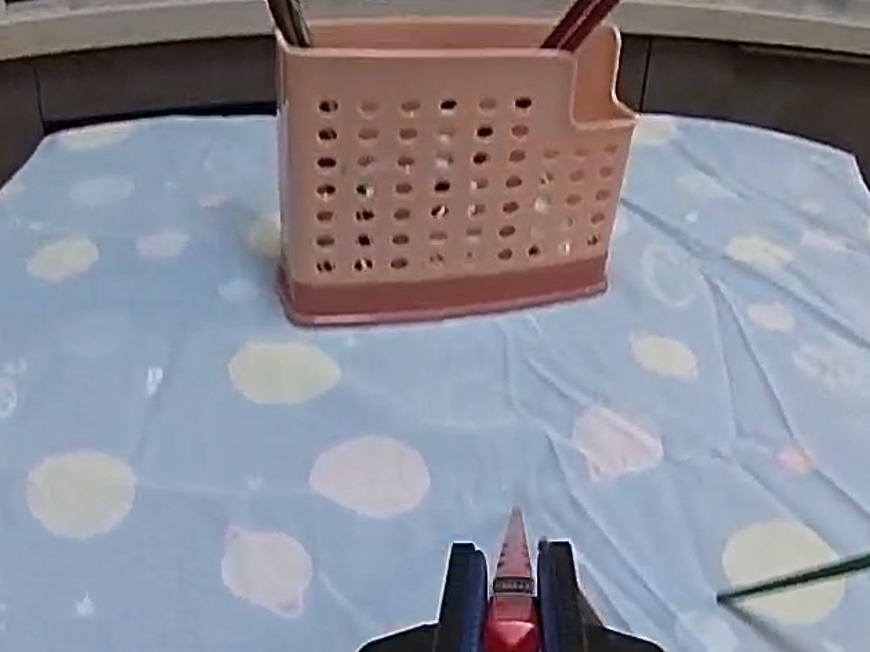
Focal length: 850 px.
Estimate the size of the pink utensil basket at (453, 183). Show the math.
Physical size ≈ 16.1 cm
Edges: (455, 19), (461, 317)
Apparent size = √((461 - 455)² + (317 - 19)²) = 298 px
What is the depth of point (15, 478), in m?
0.315
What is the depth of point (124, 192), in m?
0.536
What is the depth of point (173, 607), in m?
0.279
